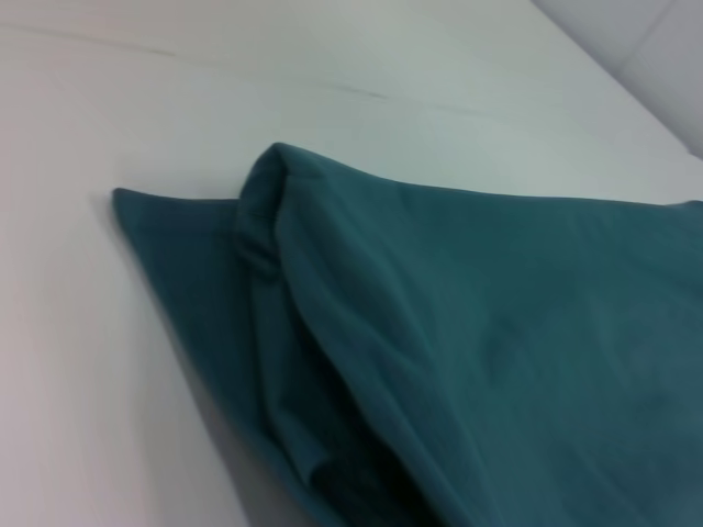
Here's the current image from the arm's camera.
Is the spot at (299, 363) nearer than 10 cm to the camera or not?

No

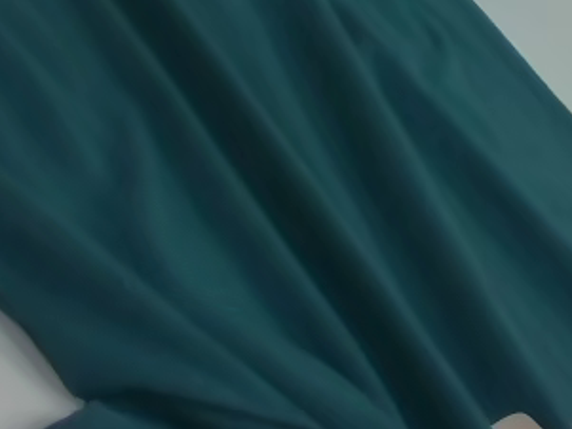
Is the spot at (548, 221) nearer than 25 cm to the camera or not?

No

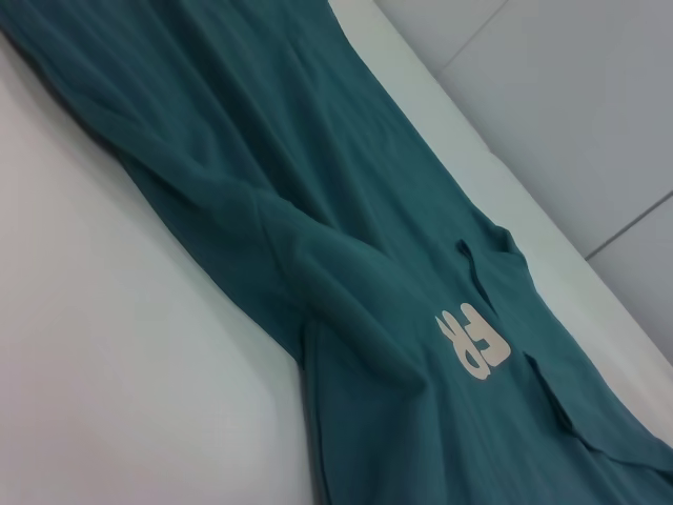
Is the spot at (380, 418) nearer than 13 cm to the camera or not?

No

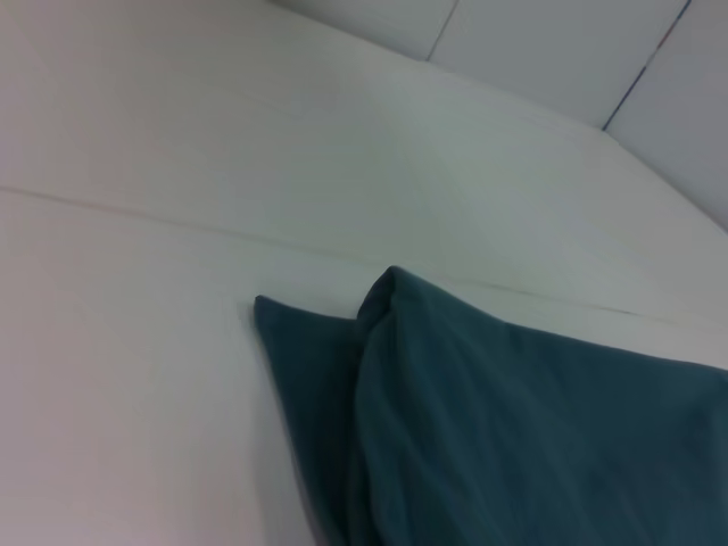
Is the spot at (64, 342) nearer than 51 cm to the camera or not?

Yes

